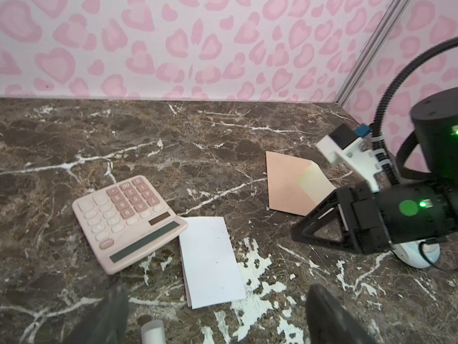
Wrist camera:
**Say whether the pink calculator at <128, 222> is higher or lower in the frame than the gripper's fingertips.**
higher

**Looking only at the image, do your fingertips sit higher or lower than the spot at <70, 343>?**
higher

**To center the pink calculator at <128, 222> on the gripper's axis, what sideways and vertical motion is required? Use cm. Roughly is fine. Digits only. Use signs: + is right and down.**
-12, 15

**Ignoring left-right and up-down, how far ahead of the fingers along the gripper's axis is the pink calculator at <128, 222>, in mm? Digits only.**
217

